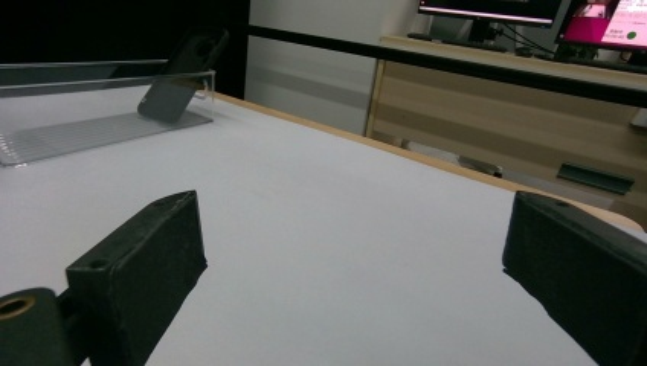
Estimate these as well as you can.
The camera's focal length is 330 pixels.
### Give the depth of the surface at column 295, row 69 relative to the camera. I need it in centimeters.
168.5cm

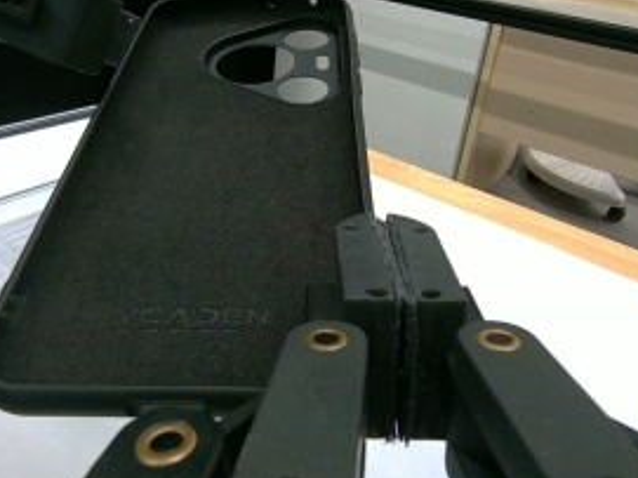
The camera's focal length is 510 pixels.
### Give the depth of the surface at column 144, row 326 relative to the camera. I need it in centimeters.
9.9cm

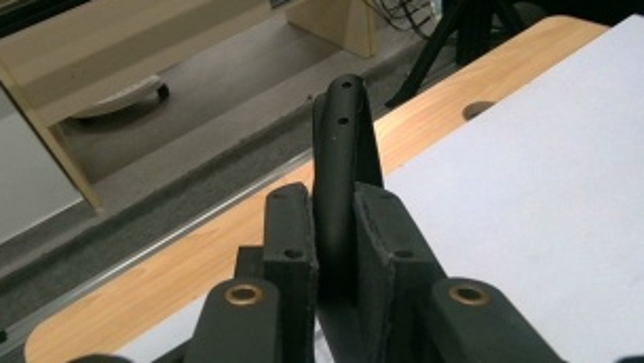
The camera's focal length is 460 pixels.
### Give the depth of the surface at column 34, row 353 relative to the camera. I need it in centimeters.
40.1cm

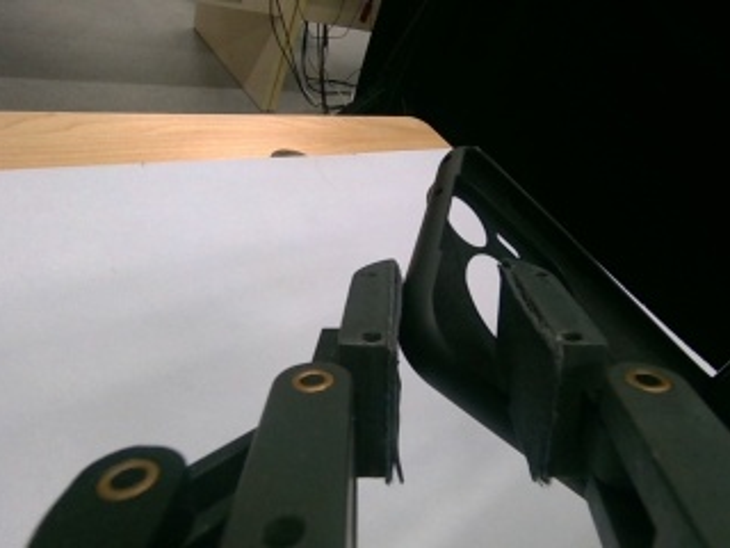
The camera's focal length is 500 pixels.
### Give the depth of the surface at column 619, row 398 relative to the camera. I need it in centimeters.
6.1cm

